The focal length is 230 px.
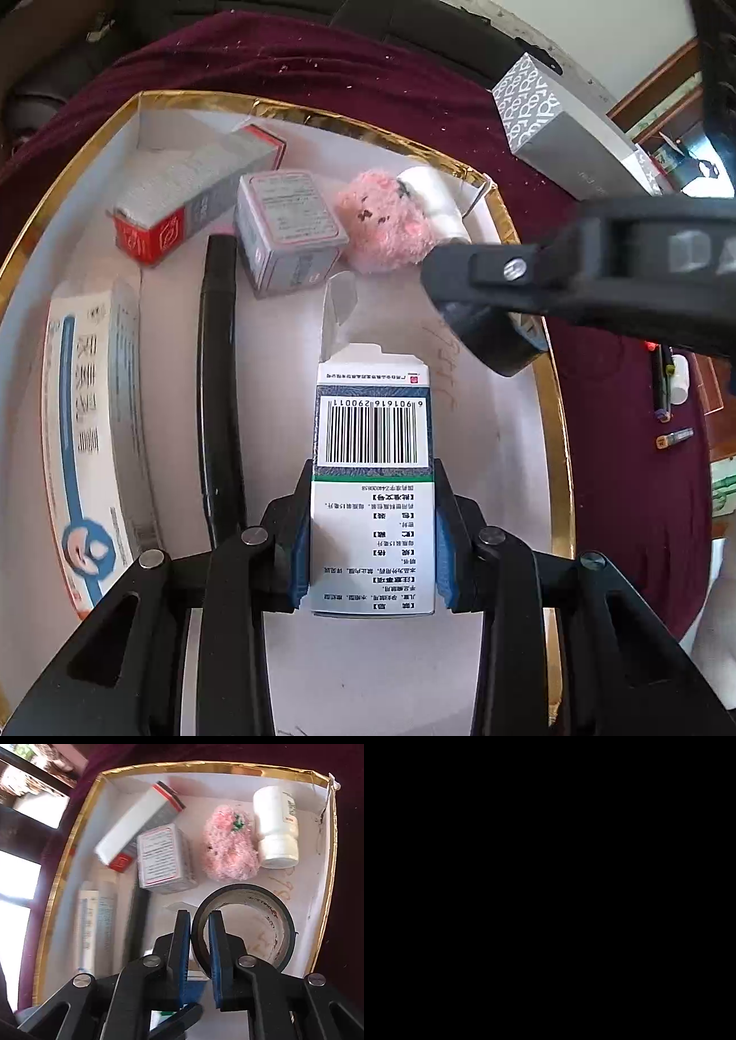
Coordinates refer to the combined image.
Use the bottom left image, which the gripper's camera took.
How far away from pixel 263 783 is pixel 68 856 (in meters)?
0.197

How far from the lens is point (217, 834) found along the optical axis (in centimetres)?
15.4

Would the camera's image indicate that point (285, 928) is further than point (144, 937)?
No

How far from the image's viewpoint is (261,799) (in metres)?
0.148

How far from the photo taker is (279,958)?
0.115 metres

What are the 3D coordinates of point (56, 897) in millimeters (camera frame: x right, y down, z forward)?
(-132, 9, 214)

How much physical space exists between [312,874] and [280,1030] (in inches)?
5.14

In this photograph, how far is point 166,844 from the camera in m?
0.168

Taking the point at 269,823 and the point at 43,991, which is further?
the point at 43,991

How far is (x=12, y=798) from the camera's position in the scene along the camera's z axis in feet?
5.790

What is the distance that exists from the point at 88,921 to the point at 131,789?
0.469 ft

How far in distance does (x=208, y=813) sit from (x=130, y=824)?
0.070 m

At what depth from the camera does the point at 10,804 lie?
1.765 meters

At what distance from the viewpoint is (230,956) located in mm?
88

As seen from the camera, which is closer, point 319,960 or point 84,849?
point 319,960

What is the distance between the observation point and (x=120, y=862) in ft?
0.665

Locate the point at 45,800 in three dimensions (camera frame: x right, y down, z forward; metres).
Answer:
(-1.117, -0.688, 1.469)

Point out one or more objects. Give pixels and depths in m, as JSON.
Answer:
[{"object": "pink fluffy toy", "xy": [230, 847], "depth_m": 0.150}, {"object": "white pill bottle", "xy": [276, 825], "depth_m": 0.140}, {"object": "black tape roll", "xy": [245, 917], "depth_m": 0.162}]
